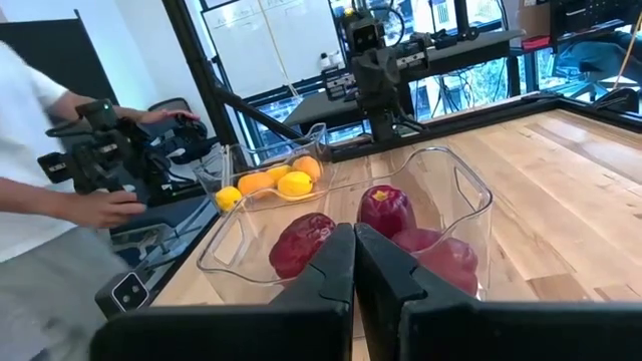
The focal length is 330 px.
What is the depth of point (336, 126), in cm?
106.3
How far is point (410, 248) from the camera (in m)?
0.284
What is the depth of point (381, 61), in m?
0.520
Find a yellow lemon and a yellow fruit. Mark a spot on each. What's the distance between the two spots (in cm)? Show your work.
Yellow lemon: pixel (277, 171), depth ≈ 67.0 cm
Yellow fruit: pixel (295, 184), depth ≈ 61.2 cm
Offset across the image ≈ 4.9 cm
Depth offset = 67.0 − 61.2 = 5.8 cm
Distance = √(offset across the image² + depth offset²) = √(4.9² + 5.8²) = 7.6 cm
